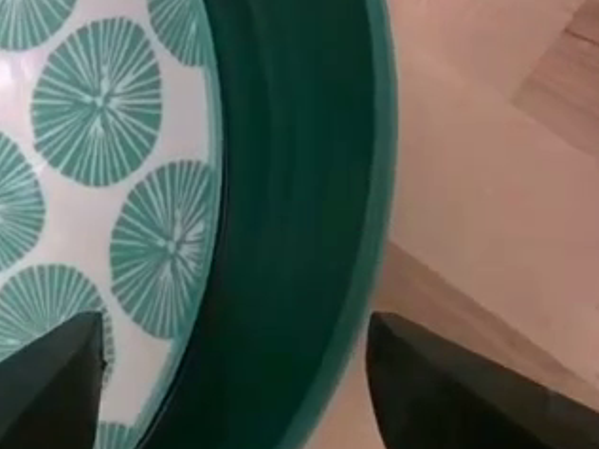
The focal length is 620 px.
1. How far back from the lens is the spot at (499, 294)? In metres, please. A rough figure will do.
0.16 metres
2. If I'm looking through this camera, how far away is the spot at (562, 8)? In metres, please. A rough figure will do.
0.16 metres
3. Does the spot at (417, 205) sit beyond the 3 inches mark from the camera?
yep
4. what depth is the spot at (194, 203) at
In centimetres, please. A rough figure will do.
14 centimetres
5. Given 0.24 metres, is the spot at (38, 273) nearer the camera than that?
yep
